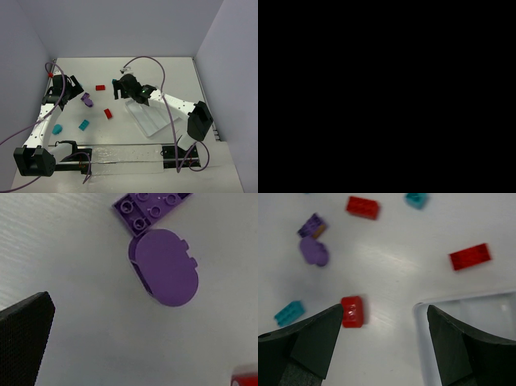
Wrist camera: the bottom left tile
What's the distance between the surface at (213, 340) and the surface at (153, 264)? Give it in centimeters. No need to be exact. Format: JSON
Answer:
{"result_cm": 10}
Compared with the surface at (153, 264), is the surface at (213, 340) closer to the camera? Format: JSON
Answer:
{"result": false}
Checking: how far is the surface at (103, 321) from my camera right now? Give it in centimeters. No need to be exact. Format: JSON
Answer:
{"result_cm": 32}
